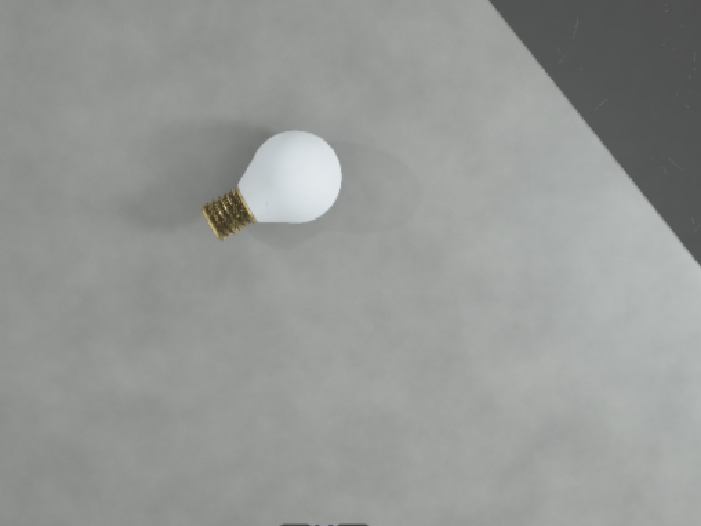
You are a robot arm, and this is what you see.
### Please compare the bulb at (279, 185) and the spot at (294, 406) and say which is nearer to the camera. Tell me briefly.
The bulb at (279, 185).

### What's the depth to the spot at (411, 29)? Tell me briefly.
42.4 cm or so.

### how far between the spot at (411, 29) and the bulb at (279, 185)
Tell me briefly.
About 13.8 cm, straight-line.

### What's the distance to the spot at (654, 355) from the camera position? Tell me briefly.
Maybe 46.8 cm.

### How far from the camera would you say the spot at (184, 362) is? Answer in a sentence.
I'd say 44.0 cm.

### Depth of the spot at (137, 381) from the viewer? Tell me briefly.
43.9 cm, roughly.

